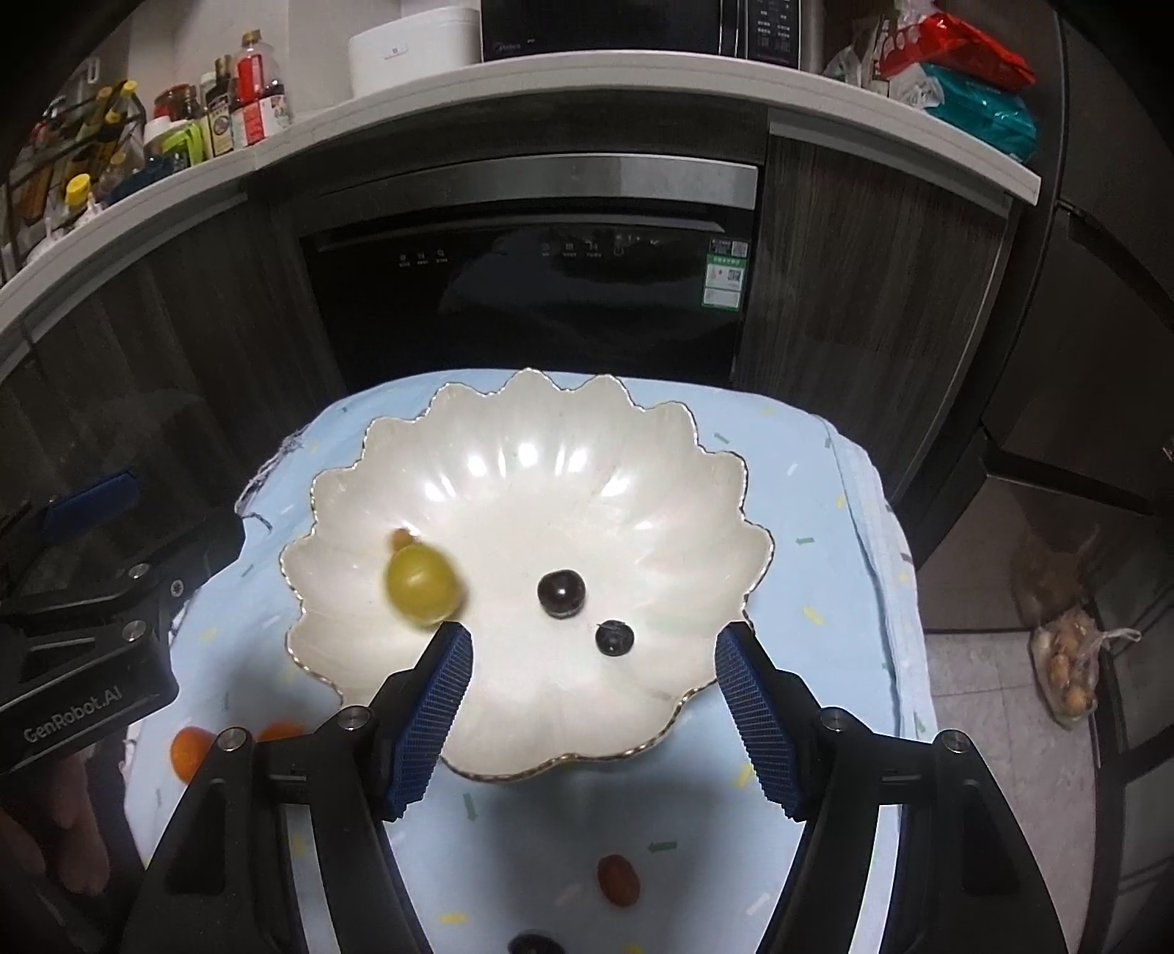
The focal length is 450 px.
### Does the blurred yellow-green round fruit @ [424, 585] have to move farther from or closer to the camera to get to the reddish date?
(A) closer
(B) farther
(A)

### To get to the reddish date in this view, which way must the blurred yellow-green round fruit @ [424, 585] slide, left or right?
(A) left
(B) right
(B)

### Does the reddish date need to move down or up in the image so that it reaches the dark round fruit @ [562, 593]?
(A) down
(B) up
(B)

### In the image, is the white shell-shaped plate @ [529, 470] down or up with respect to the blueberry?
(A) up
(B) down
(A)

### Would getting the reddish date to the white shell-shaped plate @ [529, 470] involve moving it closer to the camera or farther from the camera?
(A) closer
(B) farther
(B)

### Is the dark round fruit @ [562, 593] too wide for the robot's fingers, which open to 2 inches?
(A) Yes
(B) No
(B)

